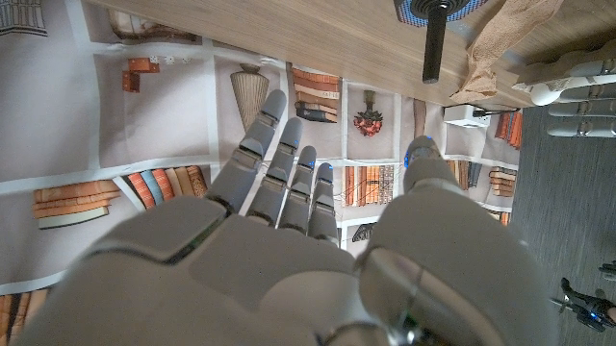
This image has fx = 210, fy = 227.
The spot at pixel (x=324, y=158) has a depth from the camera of 55cm.
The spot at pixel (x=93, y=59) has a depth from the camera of 36cm.
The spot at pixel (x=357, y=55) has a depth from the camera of 42cm.
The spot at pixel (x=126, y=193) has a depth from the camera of 40cm.
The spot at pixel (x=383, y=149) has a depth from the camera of 62cm.
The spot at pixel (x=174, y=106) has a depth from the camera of 40cm.
